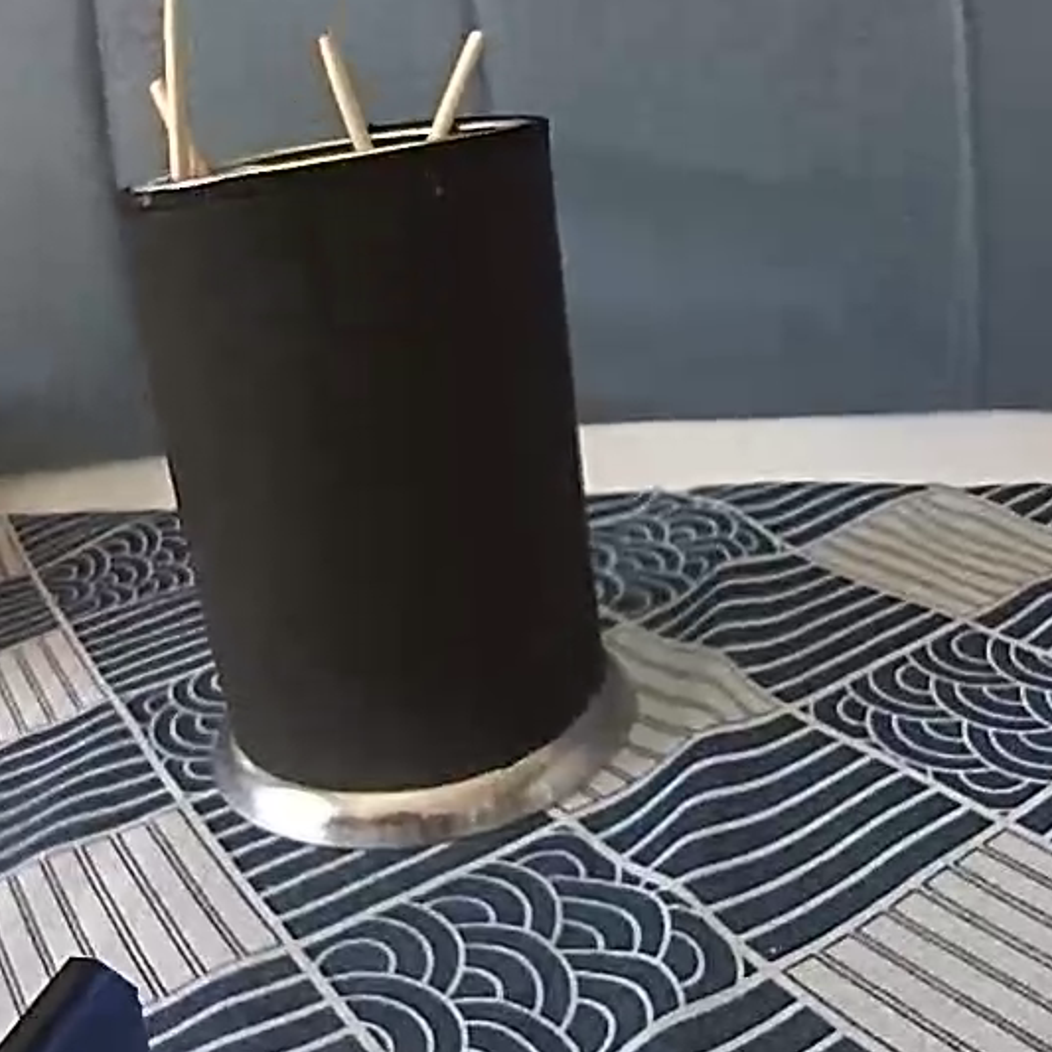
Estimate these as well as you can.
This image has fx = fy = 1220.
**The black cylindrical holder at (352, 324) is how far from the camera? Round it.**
Maybe 25 centimeters.

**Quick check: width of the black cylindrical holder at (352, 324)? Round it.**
Approximately 10 centimeters.

